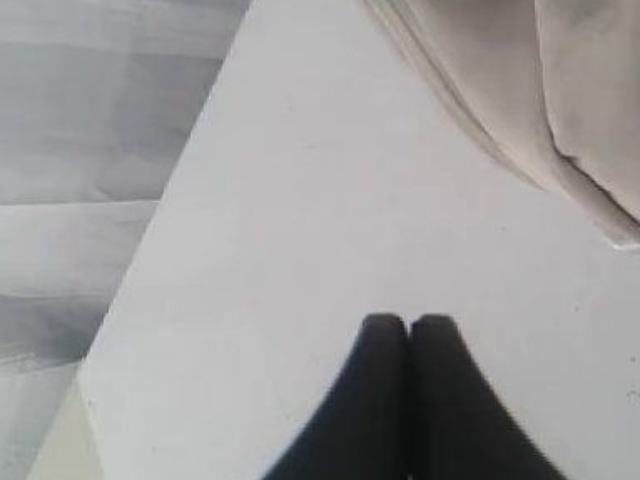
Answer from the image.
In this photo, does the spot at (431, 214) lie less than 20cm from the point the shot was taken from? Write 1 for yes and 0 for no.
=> 0
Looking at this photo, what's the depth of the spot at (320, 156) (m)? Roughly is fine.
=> 0.61
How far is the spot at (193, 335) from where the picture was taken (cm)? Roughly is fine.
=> 76
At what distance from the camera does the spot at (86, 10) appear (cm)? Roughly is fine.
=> 68
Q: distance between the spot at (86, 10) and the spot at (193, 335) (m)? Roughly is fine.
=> 0.29
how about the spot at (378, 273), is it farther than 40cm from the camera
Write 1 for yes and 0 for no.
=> 1
